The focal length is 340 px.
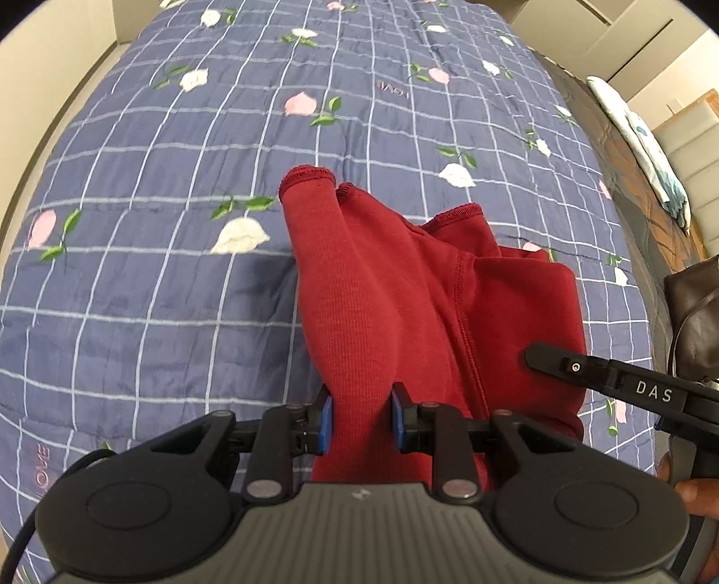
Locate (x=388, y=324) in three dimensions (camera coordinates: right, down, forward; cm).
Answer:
(1.2, 0.6, 15.5)

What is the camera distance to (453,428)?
8.8 cm

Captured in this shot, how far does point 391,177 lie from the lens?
369 millimetres

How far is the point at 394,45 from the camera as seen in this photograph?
48.3 centimetres

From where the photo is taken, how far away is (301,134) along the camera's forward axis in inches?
13.66

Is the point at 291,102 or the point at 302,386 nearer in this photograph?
the point at 302,386

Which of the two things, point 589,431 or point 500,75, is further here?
point 500,75

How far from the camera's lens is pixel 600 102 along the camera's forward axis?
2.840 ft

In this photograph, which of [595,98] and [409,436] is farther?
[595,98]

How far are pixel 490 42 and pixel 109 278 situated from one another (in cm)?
93.5

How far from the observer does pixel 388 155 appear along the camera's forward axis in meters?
0.378

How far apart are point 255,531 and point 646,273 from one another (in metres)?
0.877

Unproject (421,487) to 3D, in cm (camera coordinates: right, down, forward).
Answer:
(1.2, 3.6, 6.1)

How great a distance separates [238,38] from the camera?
0.378m

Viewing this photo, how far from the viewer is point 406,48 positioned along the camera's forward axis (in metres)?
0.490

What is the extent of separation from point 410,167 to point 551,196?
249 mm

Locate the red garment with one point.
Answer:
(404, 287)

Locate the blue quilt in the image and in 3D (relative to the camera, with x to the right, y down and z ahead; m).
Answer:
[157, 269], at (-0.185, -0.039, 0.259)

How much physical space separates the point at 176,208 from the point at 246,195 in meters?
0.073
